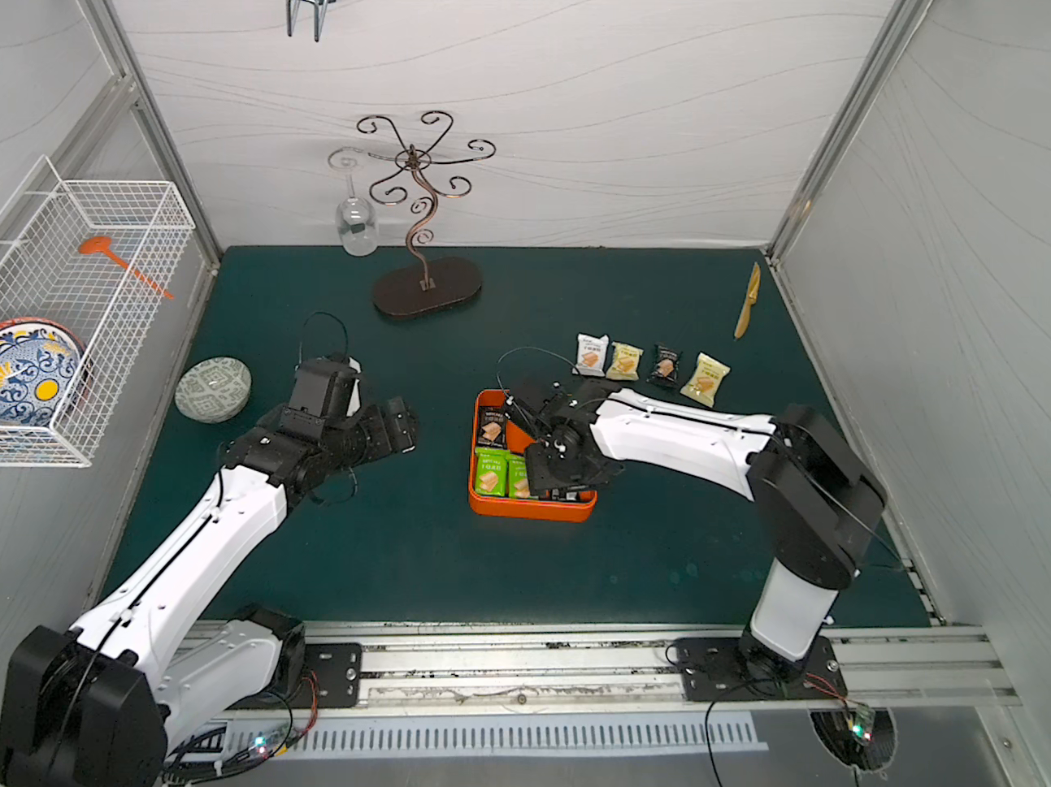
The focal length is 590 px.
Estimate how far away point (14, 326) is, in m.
0.611
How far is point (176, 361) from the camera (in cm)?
112.2
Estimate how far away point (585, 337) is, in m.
1.080
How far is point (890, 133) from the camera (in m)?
0.948
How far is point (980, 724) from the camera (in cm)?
72.3
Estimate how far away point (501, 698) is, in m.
0.741
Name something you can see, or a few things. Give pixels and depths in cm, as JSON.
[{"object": "blue yellow painted plate", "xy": [22, 372], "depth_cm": 63.3}, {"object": "aluminium base rail", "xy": [653, 668], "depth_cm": 76.4}, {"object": "green patterned ceramic bowl", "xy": [212, 390], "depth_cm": 100.2}, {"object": "white wire basket", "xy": [29, 342], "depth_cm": 62.4}, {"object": "orange plastic spoon", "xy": [97, 246], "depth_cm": 79.4}, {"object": "brown metal glass stand", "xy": [417, 292], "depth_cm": 114.9}]
